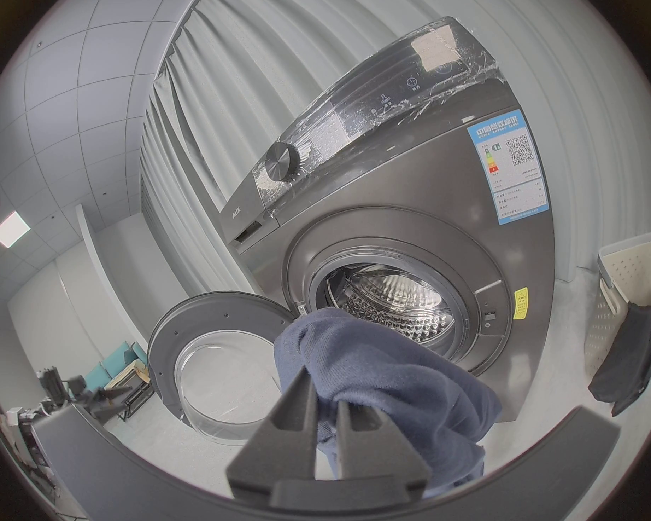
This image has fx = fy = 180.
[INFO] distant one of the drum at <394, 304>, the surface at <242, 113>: The surface at <242, 113>
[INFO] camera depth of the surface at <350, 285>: 73 cm
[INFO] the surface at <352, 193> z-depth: 23 cm
